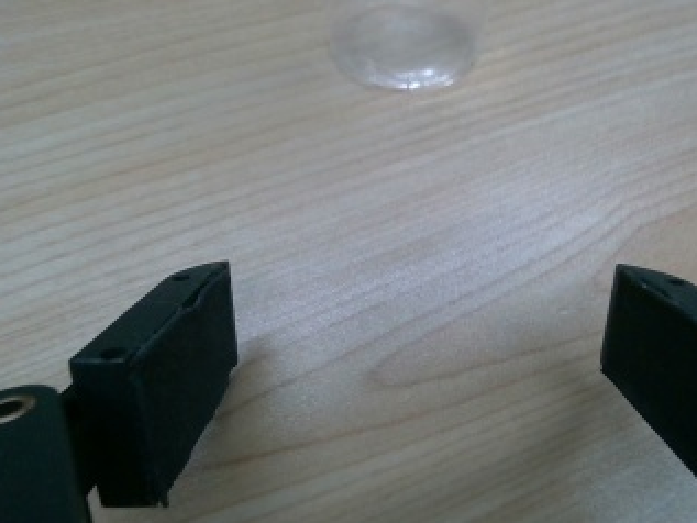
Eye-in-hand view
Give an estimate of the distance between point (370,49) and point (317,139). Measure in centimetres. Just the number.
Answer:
4.0
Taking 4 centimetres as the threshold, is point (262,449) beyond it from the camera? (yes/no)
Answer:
yes
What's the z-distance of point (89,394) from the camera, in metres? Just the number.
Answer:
0.064
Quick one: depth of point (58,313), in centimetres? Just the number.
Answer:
11.4
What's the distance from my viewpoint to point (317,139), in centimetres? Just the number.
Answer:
13.8
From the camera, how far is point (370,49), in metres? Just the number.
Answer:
0.154
